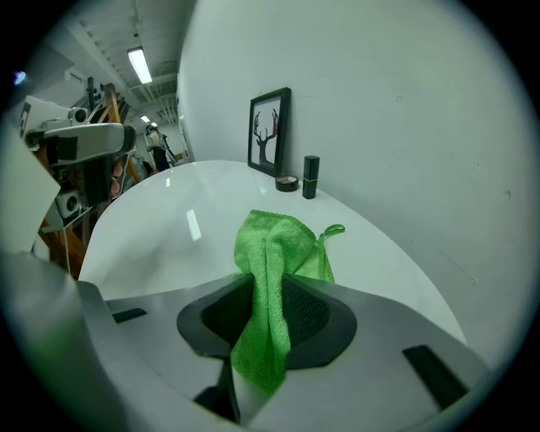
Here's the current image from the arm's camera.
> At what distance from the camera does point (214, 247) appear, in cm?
Point (214, 247) appears at a camera distance of 15.8 centimetres.
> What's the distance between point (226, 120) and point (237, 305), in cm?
Measured in 3D, the distance from point (226, 120) to point (237, 305) is 68.2 centimetres.
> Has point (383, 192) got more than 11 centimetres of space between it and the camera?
Yes.
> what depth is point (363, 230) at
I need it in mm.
From the lens, point (363, 230) is about 156 millimetres away.
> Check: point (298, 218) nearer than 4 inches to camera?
No.
